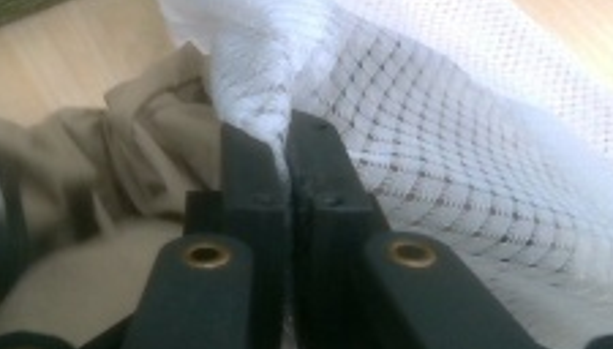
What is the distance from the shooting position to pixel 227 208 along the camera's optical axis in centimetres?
7.9

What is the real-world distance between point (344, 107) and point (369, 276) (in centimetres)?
9.7

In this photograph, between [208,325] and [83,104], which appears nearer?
[208,325]

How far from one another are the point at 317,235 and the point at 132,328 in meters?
0.03

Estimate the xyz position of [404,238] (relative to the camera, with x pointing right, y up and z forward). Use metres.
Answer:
(0.012, -0.008, 0.077)

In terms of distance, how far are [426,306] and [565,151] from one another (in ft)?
0.94

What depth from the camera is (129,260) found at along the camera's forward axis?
19.1 cm

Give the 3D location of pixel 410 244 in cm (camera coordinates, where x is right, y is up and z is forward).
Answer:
(1.2, -0.8, 7.5)

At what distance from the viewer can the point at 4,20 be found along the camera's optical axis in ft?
0.94

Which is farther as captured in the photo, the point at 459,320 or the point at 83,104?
the point at 83,104

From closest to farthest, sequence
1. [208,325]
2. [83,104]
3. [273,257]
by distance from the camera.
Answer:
[208,325]
[273,257]
[83,104]

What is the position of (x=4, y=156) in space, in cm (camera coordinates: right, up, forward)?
(-9.3, 0.5, 17.1)

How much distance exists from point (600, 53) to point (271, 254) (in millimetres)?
391

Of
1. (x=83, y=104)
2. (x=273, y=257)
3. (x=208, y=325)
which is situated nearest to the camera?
(x=208, y=325)

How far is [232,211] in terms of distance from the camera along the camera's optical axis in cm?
7.8

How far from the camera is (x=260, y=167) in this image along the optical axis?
89 millimetres

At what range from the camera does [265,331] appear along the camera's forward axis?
8.1 cm

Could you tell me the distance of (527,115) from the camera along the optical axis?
0.34m

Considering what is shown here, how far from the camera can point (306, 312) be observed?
83 mm

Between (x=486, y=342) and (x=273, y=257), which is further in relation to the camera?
(x=273, y=257)

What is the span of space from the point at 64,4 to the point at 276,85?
0.24m

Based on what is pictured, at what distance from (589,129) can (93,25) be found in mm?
278

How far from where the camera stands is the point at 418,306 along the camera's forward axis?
64 mm
